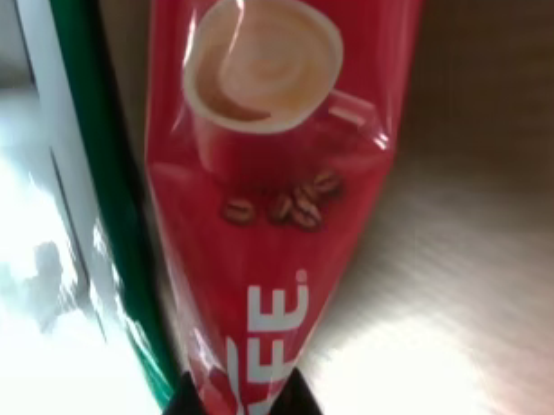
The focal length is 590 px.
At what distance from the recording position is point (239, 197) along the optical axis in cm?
7.4

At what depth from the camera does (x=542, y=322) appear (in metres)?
0.096

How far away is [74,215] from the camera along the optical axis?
0.288 ft

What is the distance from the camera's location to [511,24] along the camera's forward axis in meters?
0.082

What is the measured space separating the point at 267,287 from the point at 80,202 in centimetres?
3.3

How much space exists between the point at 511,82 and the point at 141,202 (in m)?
0.057

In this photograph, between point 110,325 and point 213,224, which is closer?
point 213,224

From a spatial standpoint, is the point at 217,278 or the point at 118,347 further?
the point at 118,347

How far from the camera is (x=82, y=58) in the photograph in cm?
8.3

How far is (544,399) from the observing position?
10.1cm

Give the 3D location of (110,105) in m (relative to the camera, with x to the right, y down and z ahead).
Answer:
(-0.025, -0.015, 0.087)

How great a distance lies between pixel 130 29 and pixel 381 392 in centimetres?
7.3

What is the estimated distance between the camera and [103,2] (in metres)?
0.084

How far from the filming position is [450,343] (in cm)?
9.9

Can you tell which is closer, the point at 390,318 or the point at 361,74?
the point at 361,74

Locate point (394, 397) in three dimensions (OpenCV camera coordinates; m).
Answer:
(0.020, 0.033, 0.104)

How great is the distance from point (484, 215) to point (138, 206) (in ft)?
0.175

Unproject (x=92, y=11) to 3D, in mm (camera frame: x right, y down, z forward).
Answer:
(-27, -28, 83)

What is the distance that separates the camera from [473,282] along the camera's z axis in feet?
0.312

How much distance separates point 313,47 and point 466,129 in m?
0.029

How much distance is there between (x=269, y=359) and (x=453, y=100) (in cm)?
4.5
